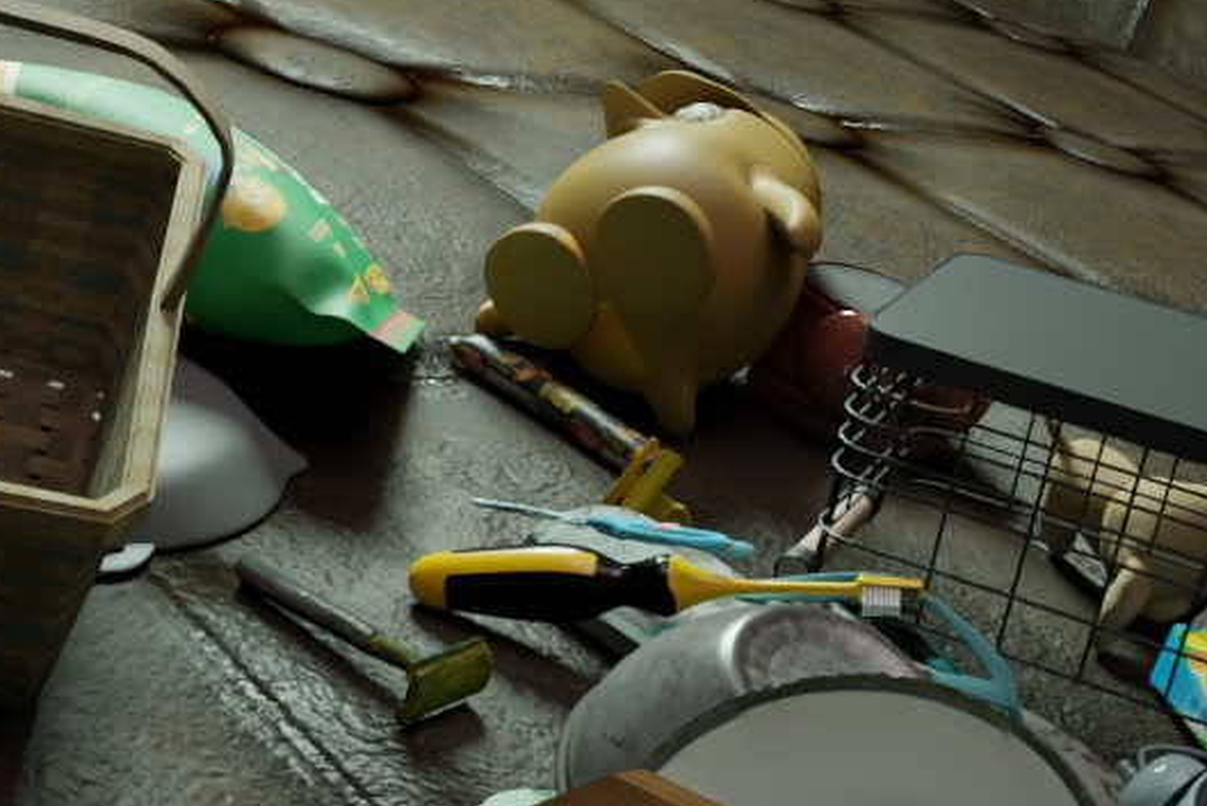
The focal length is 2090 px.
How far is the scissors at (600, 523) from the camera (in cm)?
83.9
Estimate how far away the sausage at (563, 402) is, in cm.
101.7
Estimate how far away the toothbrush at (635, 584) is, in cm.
79.6
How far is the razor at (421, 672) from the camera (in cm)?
75.3
